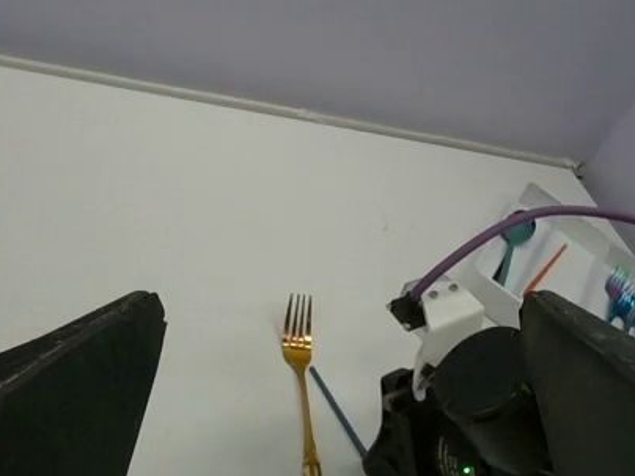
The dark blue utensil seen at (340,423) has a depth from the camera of 51.4 centimetres.
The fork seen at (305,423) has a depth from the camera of 49.9 centimetres.
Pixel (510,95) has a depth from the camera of 92.3 centimetres.
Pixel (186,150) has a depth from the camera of 69.1 centimetres.
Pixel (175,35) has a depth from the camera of 73.7 centimetres.
